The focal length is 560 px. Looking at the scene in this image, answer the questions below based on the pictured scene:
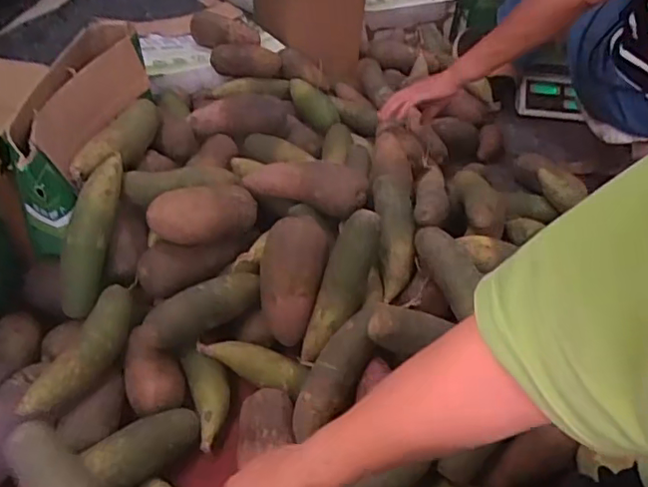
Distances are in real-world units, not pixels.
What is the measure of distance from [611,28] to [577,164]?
328 mm

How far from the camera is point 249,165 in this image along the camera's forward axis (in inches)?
35.15

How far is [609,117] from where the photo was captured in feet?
3.236

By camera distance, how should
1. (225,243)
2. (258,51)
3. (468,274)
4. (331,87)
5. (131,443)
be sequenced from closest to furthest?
(131,443) → (468,274) → (225,243) → (258,51) → (331,87)

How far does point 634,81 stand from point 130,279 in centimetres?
86.5

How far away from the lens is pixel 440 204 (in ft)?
2.596

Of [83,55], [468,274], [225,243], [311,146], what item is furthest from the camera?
[311,146]

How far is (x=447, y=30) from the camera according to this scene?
1.733 meters

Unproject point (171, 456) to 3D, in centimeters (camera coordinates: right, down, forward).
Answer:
(-17.2, 24.1, 63.9)

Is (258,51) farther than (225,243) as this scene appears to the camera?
Yes

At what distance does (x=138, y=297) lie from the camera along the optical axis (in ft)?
2.646

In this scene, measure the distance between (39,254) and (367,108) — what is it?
721mm

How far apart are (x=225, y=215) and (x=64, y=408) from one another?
31.4 cm

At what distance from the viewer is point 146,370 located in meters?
0.698

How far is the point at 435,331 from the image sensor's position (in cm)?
66.4

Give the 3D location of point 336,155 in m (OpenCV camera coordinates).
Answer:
(0.025, -0.177, 1.134)

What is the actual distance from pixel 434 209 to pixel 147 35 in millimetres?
871

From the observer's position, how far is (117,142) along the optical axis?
0.854 m

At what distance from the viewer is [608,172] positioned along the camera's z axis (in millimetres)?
1228

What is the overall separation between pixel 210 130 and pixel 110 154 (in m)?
0.229

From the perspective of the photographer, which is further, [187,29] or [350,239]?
[187,29]

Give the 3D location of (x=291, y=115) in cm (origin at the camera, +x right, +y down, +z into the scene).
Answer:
(-6.6, -26.2, 115.4)

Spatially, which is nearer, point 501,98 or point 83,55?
point 83,55
